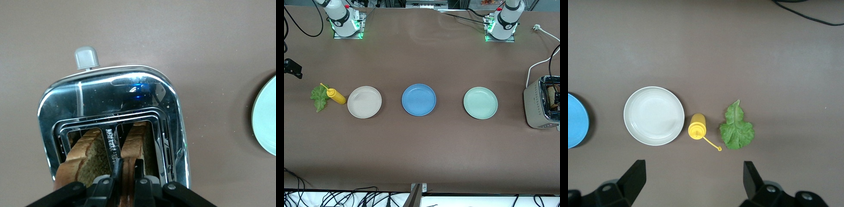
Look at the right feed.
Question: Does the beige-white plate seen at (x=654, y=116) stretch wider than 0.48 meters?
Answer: No.

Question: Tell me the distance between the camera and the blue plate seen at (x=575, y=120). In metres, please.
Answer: 0.550 meters.

